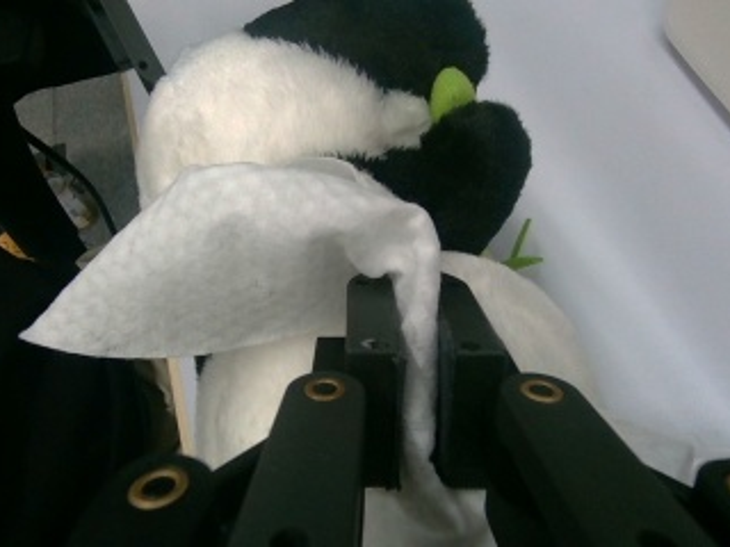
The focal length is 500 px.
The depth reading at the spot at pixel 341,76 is 0.152 m.
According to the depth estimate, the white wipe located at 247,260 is 0.095 m from the camera.
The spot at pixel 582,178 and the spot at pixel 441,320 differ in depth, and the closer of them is the spot at pixel 441,320.
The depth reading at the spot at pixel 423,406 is 0.085 m.
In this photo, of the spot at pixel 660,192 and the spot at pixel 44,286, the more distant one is the spot at pixel 44,286.
